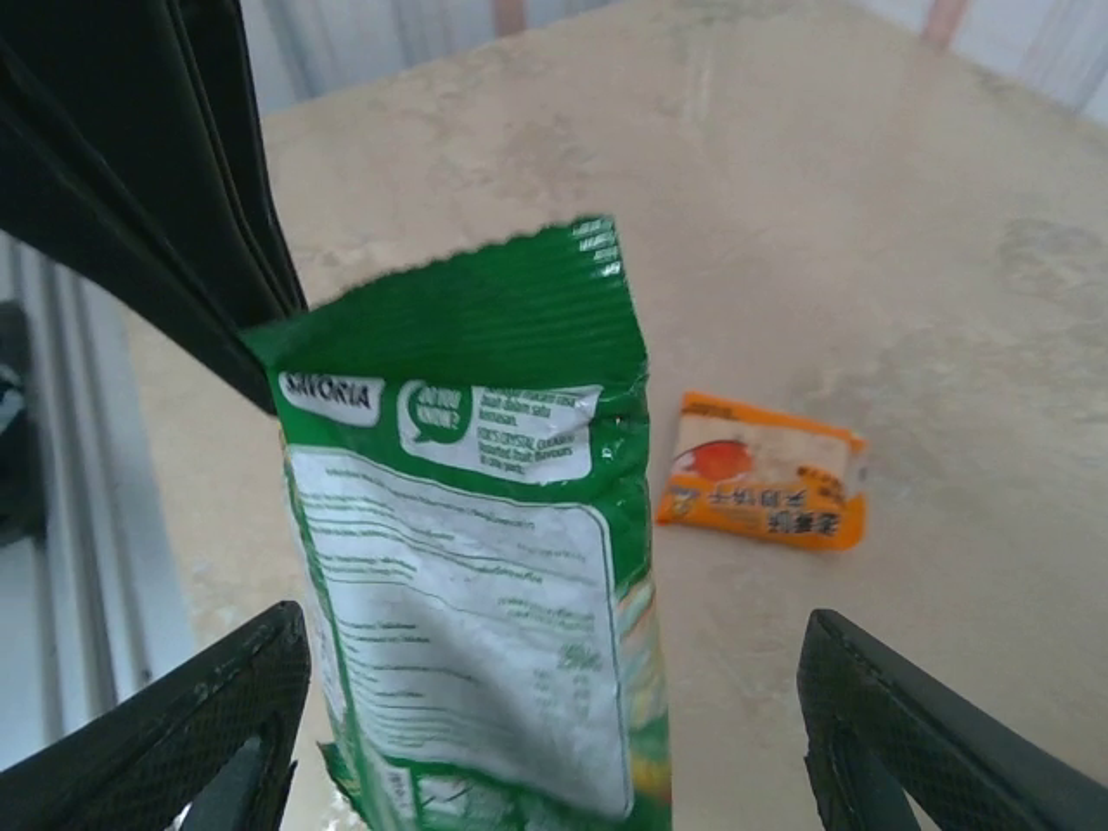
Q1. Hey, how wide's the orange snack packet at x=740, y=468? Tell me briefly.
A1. I'd put it at 9.1 cm.

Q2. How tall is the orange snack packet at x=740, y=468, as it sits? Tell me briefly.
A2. Its top is 2.0 cm up.

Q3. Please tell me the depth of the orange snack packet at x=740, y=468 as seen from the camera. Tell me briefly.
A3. 34.0 cm or so.

